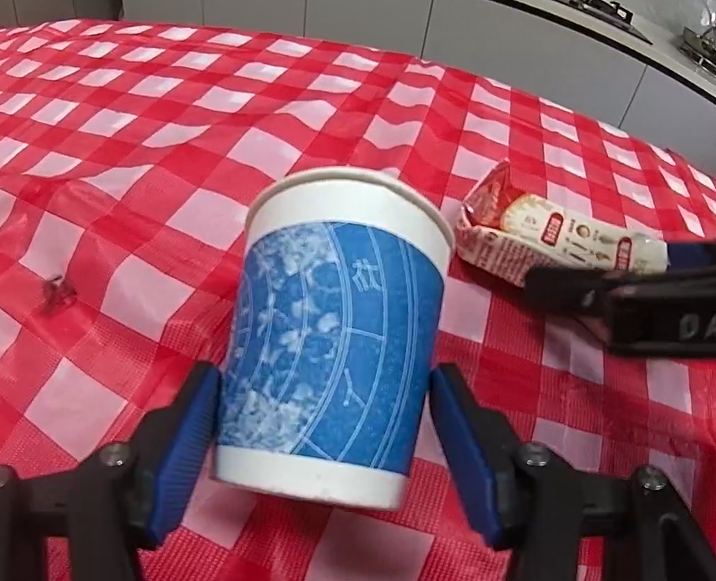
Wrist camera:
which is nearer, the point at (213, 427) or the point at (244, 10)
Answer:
The point at (213, 427).
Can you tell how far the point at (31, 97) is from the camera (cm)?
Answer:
Approximately 24.9 centimeters.
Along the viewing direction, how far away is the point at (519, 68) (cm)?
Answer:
Approximately 121.3 centimeters.
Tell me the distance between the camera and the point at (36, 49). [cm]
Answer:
Approximately 31.0 centimeters.
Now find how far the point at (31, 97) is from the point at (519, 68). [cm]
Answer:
Approximately 139.0 centimeters.
